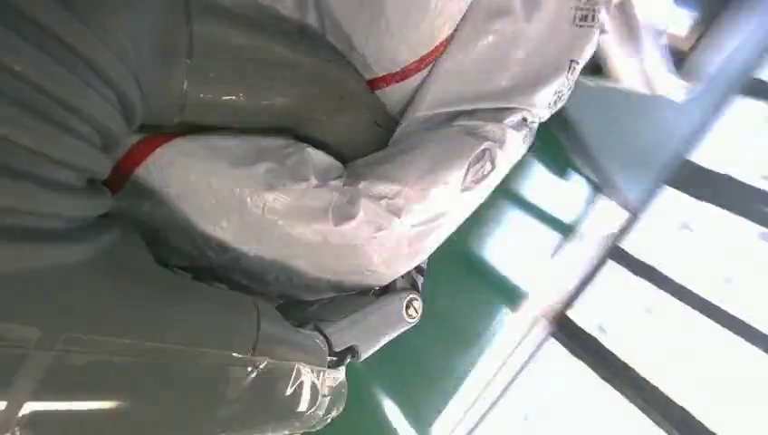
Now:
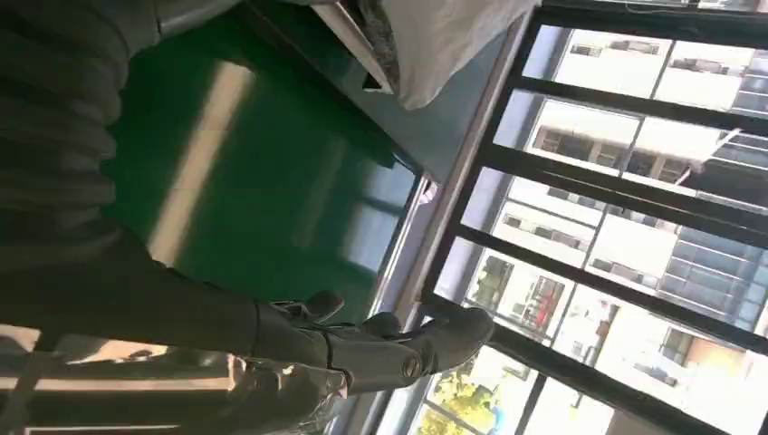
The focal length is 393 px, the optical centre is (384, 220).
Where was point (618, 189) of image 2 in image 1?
out of view
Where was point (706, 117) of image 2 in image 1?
out of view
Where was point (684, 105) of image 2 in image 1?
out of view
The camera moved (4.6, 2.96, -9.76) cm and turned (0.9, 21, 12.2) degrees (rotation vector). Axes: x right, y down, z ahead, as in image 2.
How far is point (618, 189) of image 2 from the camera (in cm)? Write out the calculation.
Same point in image 1: out of view, so can't triangulate
Depth ≈ 304.7 cm
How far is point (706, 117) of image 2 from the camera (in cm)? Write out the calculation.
Same point in image 1: out of view, so can't triangulate
Depth ≈ 295.9 cm
